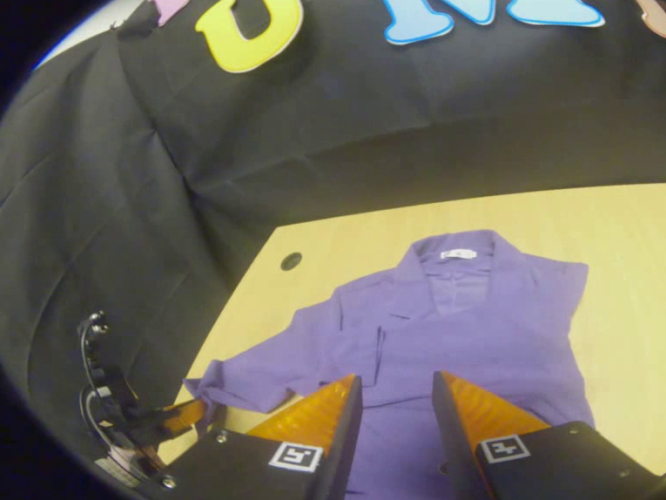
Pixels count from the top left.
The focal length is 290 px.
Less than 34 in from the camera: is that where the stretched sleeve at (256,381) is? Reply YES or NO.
YES.
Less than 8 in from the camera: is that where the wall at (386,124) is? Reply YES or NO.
NO.
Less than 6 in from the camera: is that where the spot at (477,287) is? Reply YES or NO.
NO.
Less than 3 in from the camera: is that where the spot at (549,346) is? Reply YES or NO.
NO.
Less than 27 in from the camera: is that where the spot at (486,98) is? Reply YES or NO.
YES.
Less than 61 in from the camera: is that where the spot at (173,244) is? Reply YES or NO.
YES.
